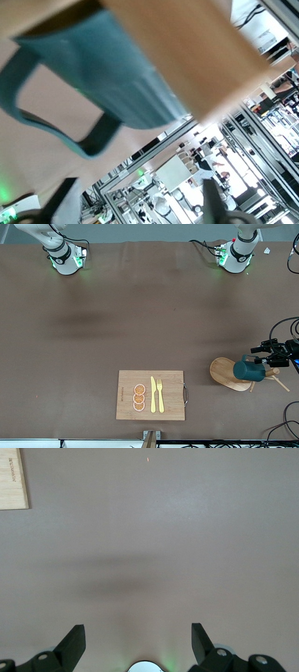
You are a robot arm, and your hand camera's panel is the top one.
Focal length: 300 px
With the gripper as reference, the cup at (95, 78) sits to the left.
